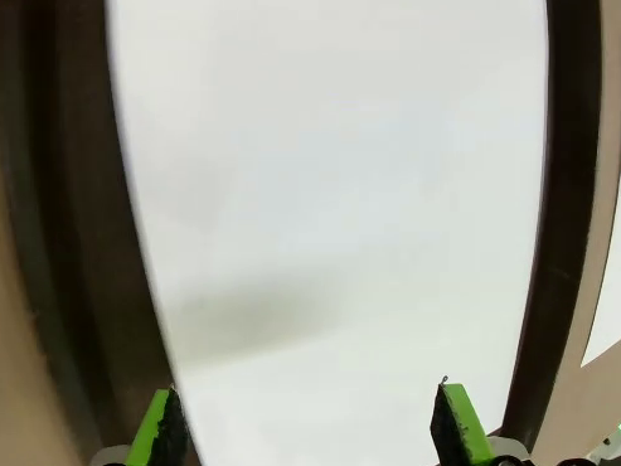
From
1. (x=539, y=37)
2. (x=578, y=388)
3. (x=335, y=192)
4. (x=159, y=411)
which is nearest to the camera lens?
(x=159, y=411)

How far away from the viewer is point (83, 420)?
6.34 inches

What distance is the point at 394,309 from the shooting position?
221mm

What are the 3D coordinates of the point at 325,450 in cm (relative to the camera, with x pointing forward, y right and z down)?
(23.0, 0.9, 11.9)

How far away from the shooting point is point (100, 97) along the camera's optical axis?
13.8 centimetres

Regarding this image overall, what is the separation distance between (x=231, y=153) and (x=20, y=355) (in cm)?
11.4

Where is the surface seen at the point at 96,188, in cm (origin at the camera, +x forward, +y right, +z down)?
(14.5, -7.4, -1.7)

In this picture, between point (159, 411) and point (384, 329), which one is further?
point (384, 329)

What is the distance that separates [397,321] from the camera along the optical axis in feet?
0.738

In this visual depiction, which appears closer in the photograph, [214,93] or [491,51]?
[214,93]

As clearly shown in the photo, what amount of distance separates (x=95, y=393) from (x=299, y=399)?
0.097 meters

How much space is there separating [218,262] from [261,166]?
0.133 ft

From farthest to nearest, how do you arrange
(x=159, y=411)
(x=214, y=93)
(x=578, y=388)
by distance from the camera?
(x=578, y=388)
(x=214, y=93)
(x=159, y=411)

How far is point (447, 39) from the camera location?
0.191m

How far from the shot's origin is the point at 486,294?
0.252 m

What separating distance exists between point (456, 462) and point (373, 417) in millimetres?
140

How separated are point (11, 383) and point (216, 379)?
0.290ft

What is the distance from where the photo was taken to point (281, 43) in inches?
6.31

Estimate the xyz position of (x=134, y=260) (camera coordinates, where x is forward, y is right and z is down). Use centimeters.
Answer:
(15.8, -6.5, 0.9)

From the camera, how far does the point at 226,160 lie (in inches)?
6.45

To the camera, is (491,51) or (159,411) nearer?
(159,411)

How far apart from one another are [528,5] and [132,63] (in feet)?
0.660

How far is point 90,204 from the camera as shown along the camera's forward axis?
0.145 metres
